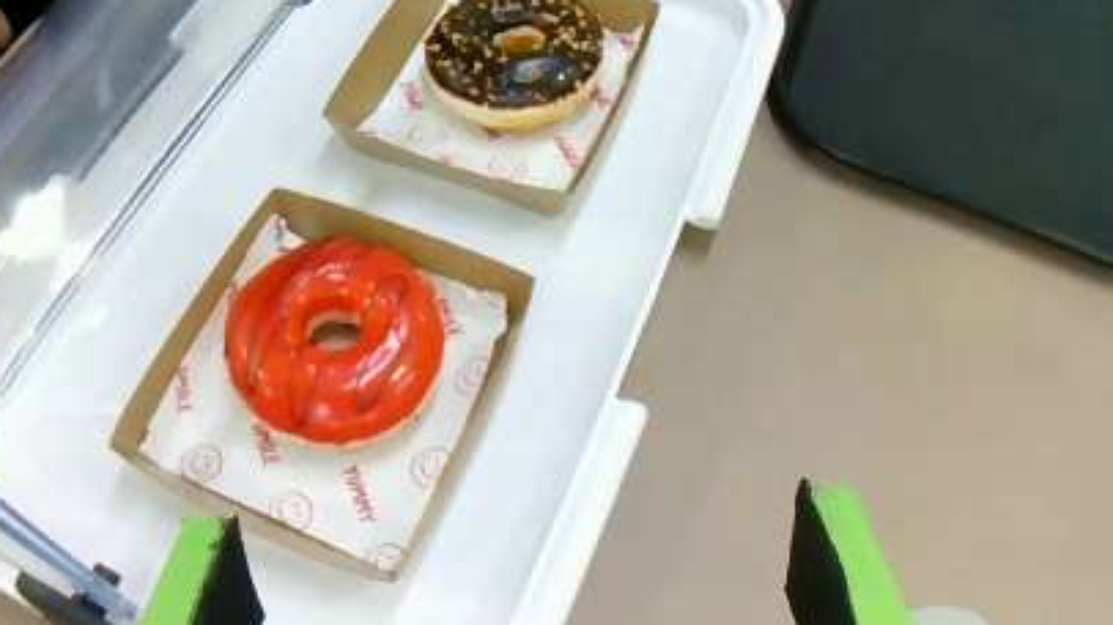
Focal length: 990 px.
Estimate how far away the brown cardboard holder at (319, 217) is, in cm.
43.8
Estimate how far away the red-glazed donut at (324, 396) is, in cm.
41.7
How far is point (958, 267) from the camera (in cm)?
46.0
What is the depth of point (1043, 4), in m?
0.565
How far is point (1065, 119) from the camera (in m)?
0.512
